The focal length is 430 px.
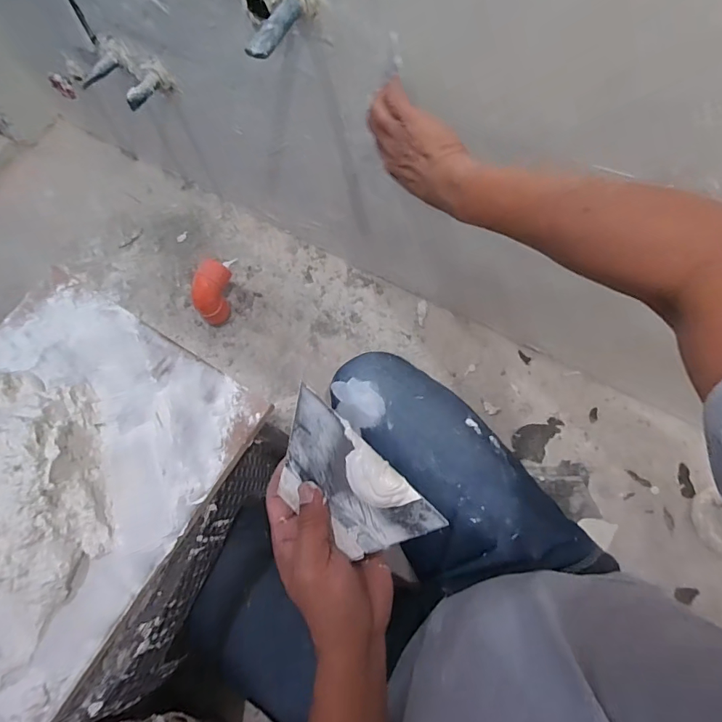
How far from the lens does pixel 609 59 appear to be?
402 millimetres

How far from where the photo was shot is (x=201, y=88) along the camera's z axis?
2.356 feet

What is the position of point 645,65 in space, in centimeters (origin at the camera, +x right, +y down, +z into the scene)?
(25.6, -26.7, 39.2)

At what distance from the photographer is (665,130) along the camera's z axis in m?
0.429

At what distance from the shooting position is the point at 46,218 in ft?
3.426

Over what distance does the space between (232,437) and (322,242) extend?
0.685 meters

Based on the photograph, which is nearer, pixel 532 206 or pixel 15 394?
pixel 532 206

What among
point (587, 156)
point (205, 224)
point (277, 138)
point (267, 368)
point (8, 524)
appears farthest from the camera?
point (205, 224)

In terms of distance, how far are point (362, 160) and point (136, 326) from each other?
429 mm

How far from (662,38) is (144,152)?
3.502ft

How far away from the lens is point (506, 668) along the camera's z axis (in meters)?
0.336

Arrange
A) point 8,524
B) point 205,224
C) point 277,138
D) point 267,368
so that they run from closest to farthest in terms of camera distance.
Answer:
point 8,524
point 277,138
point 267,368
point 205,224

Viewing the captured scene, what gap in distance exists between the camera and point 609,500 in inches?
34.44

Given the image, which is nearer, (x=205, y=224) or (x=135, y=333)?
(x=135, y=333)

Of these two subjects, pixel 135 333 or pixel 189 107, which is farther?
pixel 189 107

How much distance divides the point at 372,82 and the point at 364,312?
50.3 centimetres

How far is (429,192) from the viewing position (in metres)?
0.467

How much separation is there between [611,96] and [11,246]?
1257 mm

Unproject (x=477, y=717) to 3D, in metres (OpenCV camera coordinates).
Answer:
(0.082, 0.253, 0.315)

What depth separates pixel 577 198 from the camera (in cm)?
31.8

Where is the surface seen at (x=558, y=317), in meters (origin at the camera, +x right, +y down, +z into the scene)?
(0.403, -0.091, 0.895)

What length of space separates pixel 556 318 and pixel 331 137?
0.565 m

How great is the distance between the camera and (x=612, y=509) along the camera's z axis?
0.868 metres
